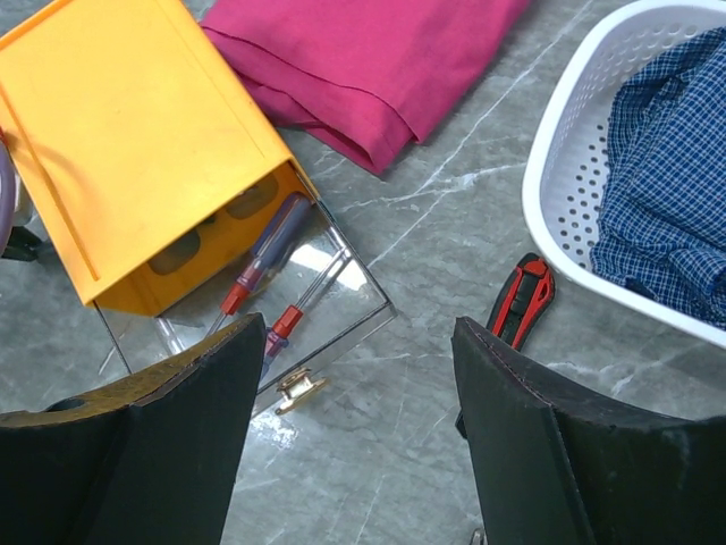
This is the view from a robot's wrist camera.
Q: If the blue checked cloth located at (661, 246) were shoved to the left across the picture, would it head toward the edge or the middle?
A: the middle
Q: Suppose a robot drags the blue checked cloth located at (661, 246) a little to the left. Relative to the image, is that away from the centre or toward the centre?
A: toward the centre
